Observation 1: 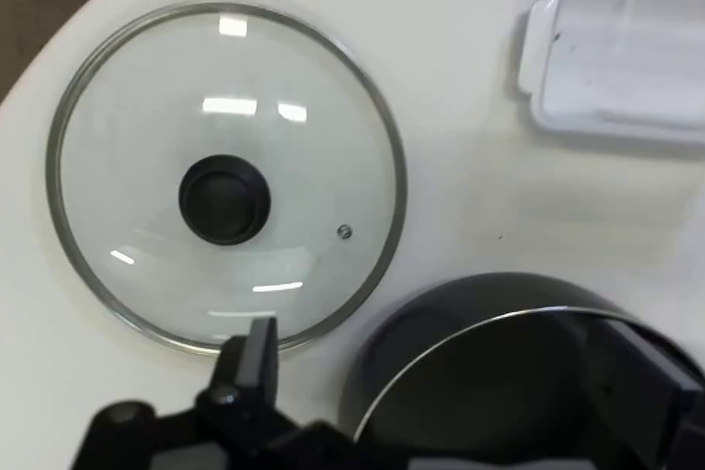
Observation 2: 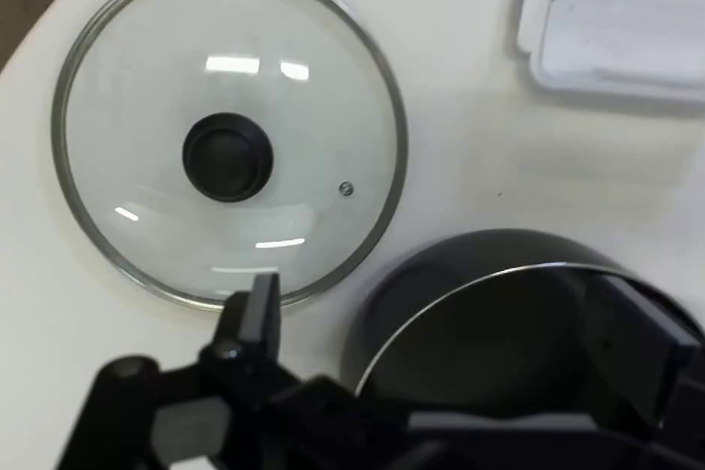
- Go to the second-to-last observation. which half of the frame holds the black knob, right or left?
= left
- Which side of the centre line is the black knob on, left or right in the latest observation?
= left
